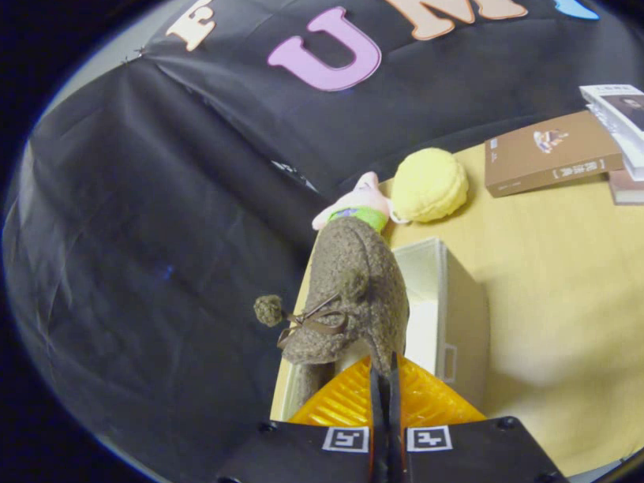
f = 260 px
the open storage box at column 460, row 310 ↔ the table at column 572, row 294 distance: 19.3 cm
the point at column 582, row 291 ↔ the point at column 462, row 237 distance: 24.2 cm
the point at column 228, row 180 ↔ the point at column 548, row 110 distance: 100.1 cm
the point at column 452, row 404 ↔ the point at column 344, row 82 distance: 83.7 cm
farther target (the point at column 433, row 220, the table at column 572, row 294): the point at column 433, row 220
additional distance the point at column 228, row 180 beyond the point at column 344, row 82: 16.0 cm
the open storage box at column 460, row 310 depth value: 22.1 cm
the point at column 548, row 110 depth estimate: 42.2 cm
